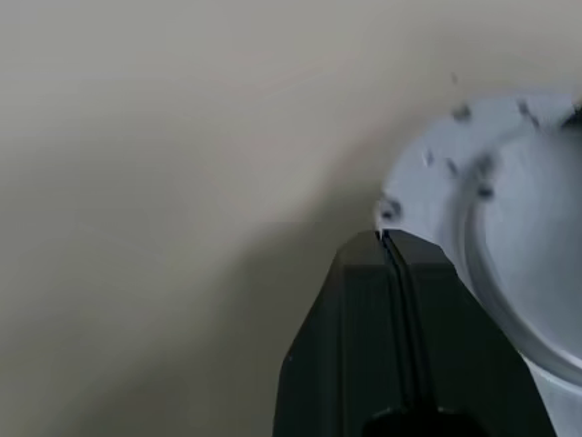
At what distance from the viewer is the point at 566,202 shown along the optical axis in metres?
0.110

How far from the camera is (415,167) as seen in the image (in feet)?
0.374

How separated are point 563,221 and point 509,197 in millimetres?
13

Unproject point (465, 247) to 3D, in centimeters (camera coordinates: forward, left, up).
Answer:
(10.5, -3.6, -0.6)

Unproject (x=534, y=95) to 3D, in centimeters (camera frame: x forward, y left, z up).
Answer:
(12.7, -6.2, 3.1)

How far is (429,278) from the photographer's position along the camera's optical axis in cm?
7.0

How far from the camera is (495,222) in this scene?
105 mm

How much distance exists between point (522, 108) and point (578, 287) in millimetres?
49

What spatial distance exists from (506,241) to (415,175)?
2.4cm

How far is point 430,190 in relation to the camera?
112 mm

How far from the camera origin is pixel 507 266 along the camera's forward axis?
0.101m

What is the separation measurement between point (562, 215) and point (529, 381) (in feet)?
0.202

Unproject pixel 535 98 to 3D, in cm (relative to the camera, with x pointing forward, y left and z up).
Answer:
(12.6, -6.2, 3.0)

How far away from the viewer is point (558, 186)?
111mm

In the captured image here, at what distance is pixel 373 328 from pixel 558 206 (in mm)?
69

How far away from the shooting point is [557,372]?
3.78 inches

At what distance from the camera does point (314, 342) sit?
0.064 meters

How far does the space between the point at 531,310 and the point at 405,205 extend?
0.107ft
